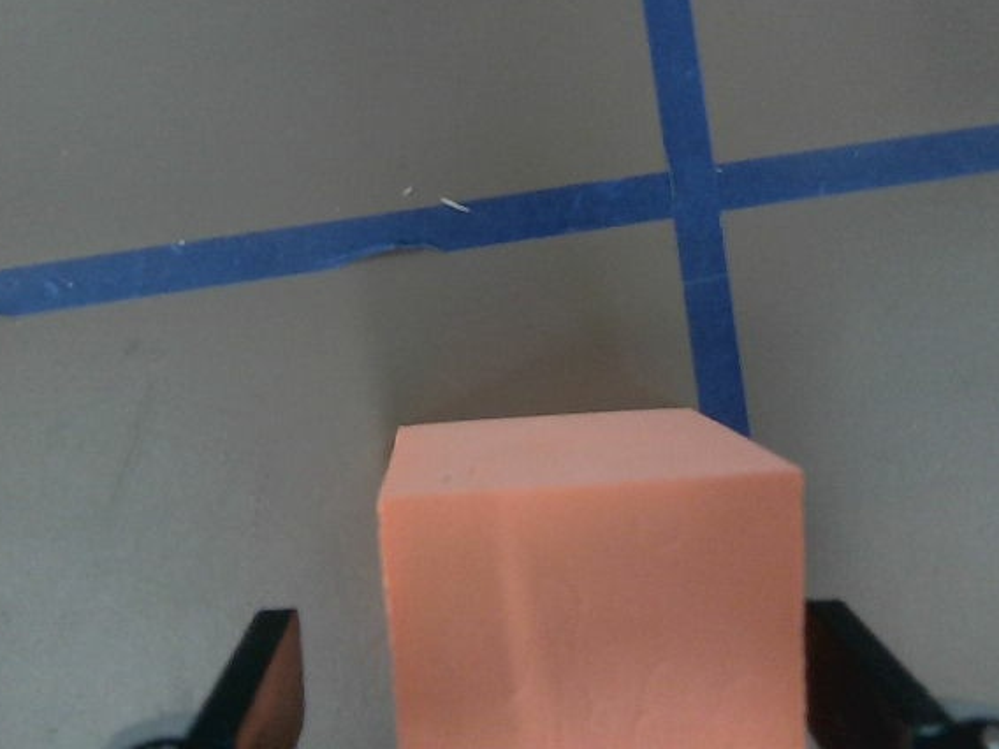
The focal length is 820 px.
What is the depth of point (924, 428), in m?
0.175
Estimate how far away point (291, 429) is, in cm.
17.2
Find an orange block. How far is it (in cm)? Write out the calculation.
Position in the image: (595, 572)
Endpoints: (386, 582), (803, 578)
Size in pixels = sqrt((803 - 386)^2 + (582 - 578)^2) = 417 px
Physical size ≈ 5.7 cm
Depth = focal length * physical size / size in pixels = 820 * 5.7 / 417 = 11.2 cm
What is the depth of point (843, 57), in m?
0.171
